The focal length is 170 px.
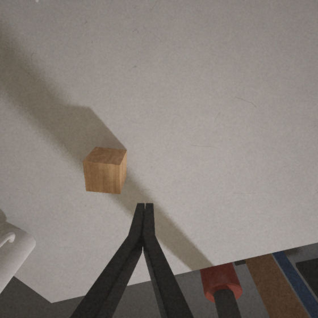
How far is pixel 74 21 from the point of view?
0.617ft

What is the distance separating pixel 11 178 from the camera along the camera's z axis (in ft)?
0.935

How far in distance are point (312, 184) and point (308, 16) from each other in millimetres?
238

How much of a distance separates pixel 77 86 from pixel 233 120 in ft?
0.698

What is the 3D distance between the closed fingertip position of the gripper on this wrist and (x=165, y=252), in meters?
0.298

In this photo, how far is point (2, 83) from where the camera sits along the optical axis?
218 mm

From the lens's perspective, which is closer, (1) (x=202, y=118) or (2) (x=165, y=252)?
(1) (x=202, y=118)

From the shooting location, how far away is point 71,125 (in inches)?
9.51

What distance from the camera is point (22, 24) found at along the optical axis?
0.190 meters

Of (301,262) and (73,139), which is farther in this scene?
(301,262)

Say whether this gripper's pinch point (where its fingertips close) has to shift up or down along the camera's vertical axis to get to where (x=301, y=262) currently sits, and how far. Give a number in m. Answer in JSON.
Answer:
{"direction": "down", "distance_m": 0.996}

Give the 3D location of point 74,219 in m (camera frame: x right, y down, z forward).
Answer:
(-0.163, 0.118, 0.327)

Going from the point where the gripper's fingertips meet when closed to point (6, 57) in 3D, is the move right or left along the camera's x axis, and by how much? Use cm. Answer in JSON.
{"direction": "left", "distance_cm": 17.5}

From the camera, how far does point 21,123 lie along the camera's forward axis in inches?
9.52

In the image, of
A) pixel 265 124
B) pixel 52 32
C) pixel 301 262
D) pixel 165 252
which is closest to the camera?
pixel 52 32

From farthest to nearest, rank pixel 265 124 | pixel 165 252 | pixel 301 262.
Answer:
pixel 301 262 → pixel 165 252 → pixel 265 124

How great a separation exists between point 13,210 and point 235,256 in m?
0.460

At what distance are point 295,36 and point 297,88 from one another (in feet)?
0.191

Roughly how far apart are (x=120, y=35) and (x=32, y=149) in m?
0.209

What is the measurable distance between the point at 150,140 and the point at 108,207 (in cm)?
15.4

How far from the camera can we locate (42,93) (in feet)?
0.730

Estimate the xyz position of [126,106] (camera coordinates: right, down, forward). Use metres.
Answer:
(-0.044, -0.071, 0.228)

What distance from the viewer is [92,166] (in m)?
0.217

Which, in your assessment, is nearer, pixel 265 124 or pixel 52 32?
pixel 52 32

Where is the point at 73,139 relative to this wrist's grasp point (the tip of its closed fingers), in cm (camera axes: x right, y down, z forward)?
(-11.8, -6.8, 12.9)

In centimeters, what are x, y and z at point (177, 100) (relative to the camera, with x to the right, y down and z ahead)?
(2.5, -7.7, 22.4)

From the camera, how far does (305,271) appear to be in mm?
1618
